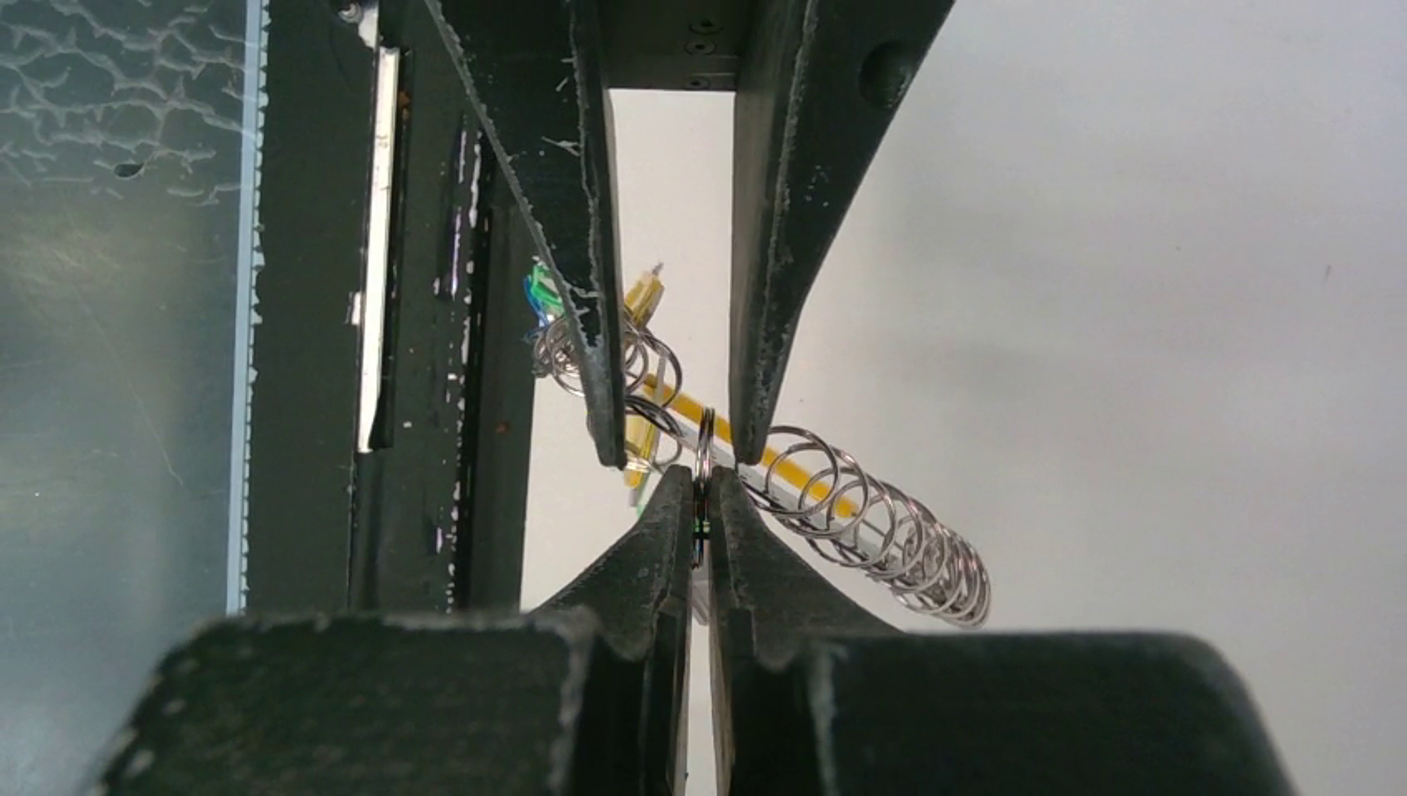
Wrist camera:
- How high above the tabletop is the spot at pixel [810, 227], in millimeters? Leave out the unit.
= 325
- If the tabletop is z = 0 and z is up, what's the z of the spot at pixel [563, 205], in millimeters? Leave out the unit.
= 325
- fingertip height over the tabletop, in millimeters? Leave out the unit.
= 290
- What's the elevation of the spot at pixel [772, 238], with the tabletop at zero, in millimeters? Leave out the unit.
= 324
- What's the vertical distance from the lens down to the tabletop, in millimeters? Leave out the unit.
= 436
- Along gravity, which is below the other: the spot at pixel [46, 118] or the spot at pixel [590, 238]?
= spot at pixel [46, 118]
